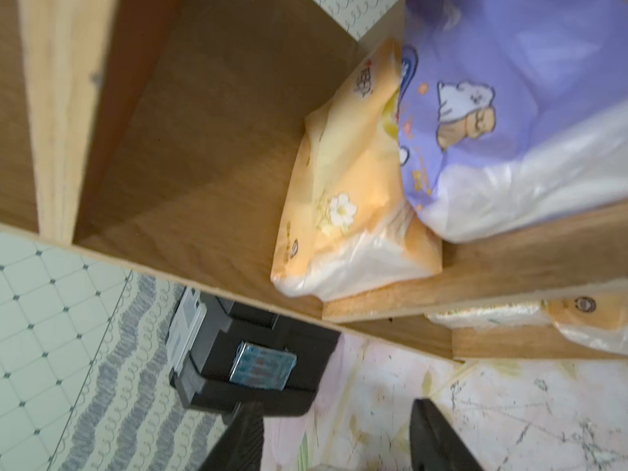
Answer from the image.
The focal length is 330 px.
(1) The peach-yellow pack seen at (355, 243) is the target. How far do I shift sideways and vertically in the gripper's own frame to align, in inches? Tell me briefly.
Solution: Move 0.3 inches right and 0.8 inches up.
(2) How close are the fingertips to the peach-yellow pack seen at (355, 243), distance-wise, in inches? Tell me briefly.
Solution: That's about 2.6 inches.
